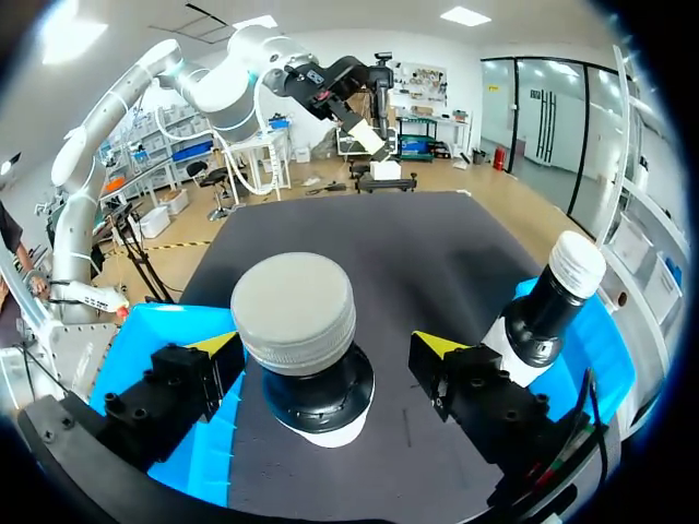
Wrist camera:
Let me know the depth of the surface at <485, 165>.
Options: 24 feet | 49 feet | 12 feet | 6 feet
Answer: 12 feet
Find the real distance, not the image one, between the surface at <151, 237> and the surface at <308, 129>.
Options: 2 feet | 10 feet | 5 feet | 22 feet
Answer: 10 feet
Check whether the surface at <225, 138> lies at a greater depth than the surface at <374, 92>.
Options: No | Yes
Answer: No
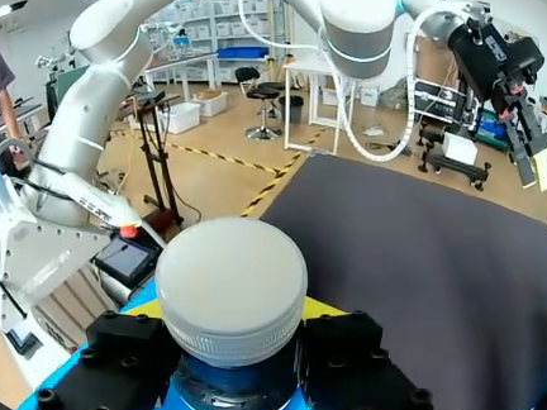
Let me know the depth of the surface at <23, 203>.
Options: 1 foot | 2 feet
Answer: 1 foot
Find the real distance, not the image one, between the surface at <23, 203> and the surface at <56, 55>.
Options: 10 feet | 20 feet
Answer: 20 feet
Check whether the surface at <100, 236> lies at a greater depth than the surface at <201, 146>.
Options: Yes | No
Answer: No
